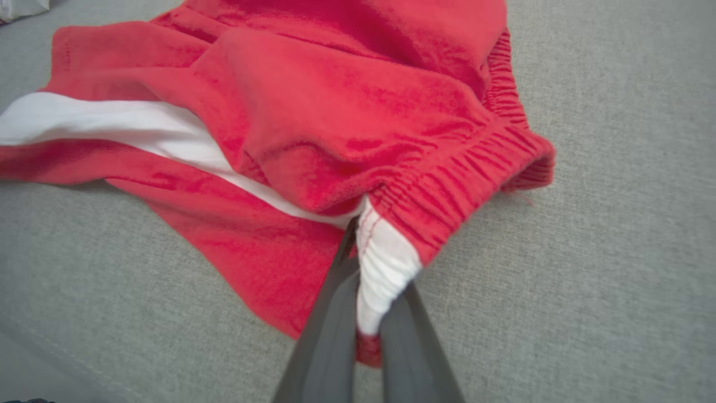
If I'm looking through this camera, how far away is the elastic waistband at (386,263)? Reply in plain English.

Close to 70 mm.

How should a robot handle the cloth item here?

Pinch it firmly by an edge and lift slowly so the soft fabric doesn't slip or snag.

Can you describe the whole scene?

A soft red piece of clothing with a white stripe lies crumpled on a plain grey textured surface. The dark jaws of a gripper reach in from the bottom of the view and meet the garment at its gathered edge. A bit of something whitish is just visible in the top left corner.

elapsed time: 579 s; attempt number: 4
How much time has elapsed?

579 s

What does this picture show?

A dark gripper is at the gathered edge of a red garment with a white stripe, which lies on a grey fabric-like surface.

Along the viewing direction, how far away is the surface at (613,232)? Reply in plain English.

I'd say 115 mm.

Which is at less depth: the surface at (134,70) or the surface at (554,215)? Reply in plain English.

That's the surface at (554,215).

